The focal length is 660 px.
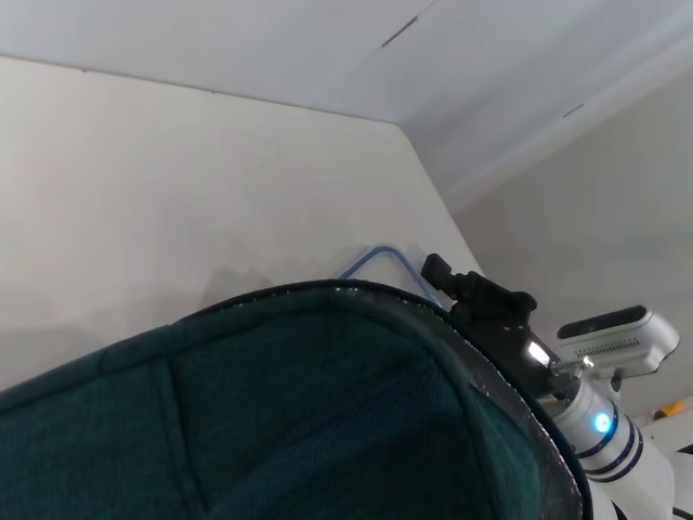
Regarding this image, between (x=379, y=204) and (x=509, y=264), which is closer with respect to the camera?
(x=379, y=204)

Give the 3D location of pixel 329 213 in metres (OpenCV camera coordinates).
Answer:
(-0.009, -0.047, 0.625)

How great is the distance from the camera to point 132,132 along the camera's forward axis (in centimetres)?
46.5

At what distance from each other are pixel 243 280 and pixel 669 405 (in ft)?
4.55

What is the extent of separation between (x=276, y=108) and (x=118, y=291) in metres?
0.30

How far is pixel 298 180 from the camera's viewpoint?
608mm

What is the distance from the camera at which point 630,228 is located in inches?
56.78

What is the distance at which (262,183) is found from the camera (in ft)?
1.84

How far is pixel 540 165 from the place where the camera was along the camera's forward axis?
58.73 inches

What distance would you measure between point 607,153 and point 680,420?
0.65 meters

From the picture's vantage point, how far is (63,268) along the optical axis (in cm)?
37.1

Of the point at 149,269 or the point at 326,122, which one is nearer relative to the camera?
the point at 149,269

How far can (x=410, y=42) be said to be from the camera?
65.6 centimetres

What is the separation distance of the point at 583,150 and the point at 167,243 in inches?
47.96

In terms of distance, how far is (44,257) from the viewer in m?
0.36

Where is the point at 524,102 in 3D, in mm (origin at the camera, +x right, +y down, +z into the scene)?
(286, -250, 1029)

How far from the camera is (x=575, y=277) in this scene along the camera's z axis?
59.35 inches

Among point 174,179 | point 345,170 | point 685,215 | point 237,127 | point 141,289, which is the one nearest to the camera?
point 141,289

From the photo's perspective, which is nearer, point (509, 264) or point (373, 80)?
point (373, 80)

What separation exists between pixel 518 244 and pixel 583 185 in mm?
192

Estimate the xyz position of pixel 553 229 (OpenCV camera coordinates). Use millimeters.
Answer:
(487, -78, 1506)

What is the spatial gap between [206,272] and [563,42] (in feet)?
2.06

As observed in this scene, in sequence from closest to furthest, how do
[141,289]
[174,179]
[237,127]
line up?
[141,289], [174,179], [237,127]
